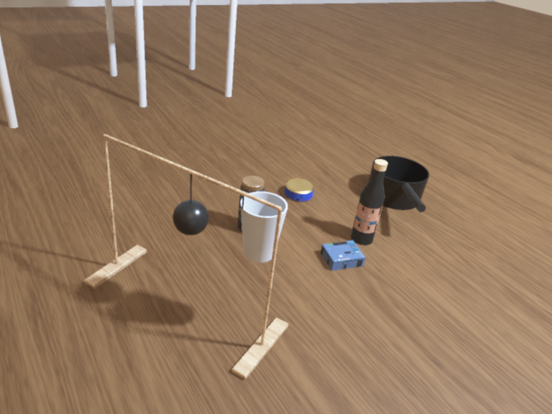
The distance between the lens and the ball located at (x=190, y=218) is 847 mm.
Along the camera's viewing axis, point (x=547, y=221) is 1465 mm out.
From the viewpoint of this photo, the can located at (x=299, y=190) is 1392 mm away.
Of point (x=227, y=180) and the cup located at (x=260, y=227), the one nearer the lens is the cup located at (x=260, y=227).
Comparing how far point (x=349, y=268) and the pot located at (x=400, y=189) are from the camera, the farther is the pot located at (x=400, y=189).
